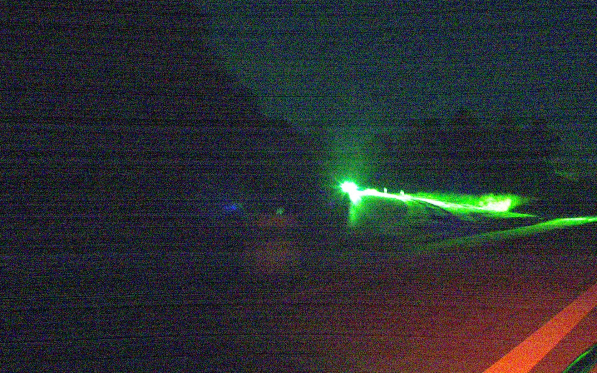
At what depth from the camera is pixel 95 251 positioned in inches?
409

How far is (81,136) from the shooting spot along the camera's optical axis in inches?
493

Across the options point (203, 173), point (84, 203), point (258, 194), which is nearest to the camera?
point (84, 203)

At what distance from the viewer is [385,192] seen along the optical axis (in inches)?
2367

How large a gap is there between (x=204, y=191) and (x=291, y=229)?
581cm

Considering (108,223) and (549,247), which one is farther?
(108,223)

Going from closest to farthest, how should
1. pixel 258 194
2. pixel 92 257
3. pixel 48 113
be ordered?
1. pixel 92 257
2. pixel 48 113
3. pixel 258 194

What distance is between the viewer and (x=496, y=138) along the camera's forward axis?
7317 cm

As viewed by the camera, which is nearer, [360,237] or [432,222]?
[360,237]

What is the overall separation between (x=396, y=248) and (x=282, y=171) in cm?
1910

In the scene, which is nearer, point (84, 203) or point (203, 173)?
point (84, 203)

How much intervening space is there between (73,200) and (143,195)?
122 inches

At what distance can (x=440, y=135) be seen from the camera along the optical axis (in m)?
72.4

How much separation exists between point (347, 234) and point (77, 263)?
28.6ft

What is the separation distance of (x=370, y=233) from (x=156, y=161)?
1021 centimetres

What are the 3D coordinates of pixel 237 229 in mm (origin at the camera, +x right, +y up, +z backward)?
(-2882, -1983, -16803)

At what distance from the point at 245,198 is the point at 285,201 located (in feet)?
9.41

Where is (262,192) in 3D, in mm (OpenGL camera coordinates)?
(-2686, -415, -26124)

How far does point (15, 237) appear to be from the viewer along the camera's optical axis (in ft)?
34.0

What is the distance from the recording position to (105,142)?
1420cm

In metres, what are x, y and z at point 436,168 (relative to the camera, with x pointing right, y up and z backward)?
(26.55, 3.30, -69.08)

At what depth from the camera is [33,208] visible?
1189cm

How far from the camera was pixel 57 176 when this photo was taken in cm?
1398
